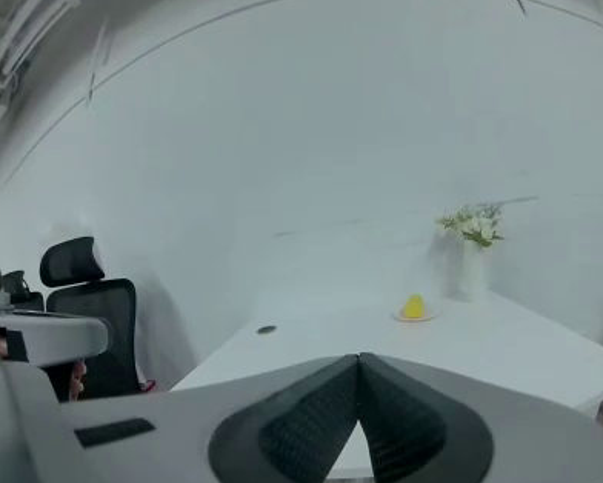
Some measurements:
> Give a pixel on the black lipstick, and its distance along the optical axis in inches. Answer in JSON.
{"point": null, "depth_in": null}
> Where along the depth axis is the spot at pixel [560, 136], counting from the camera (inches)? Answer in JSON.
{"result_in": 21.7}
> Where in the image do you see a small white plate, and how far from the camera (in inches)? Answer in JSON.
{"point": [399, 316], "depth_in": 26.7}
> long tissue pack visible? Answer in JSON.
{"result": false}
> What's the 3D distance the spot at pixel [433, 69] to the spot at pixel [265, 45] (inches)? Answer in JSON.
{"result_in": 28.7}
